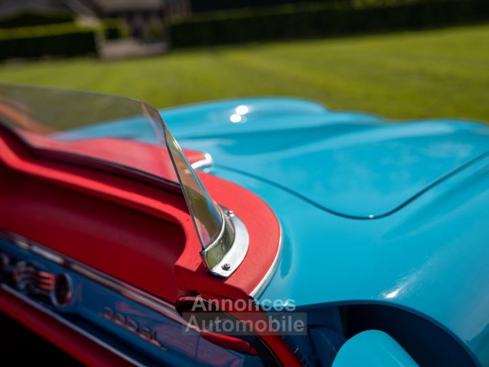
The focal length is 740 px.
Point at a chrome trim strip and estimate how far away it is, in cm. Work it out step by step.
Location: (271, 269)
Endpoints: (255, 299), (281, 225)
Span in the image = √((281 − 255)² + (299 − 225)²) = 78 px
Physical span ≈ 10.4 cm
Distance from the camera = focal length × physical span / span in the image = 740 × 10.4 / 78 = 98.7 cm
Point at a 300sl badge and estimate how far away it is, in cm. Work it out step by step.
Location: (132, 326)
Endpoints: (104, 310), (167, 348)
Span in the image = √((167 − 104)² + (348 − 310)²) = 74 px
Physical span ≈ 11.7 cm
Distance from the camera = focal length × physical span / span in the image = 740 × 11.7 / 74 = 117.0 cm
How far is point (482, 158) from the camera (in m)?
1.33
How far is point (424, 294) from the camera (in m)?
0.99
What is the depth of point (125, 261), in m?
1.19
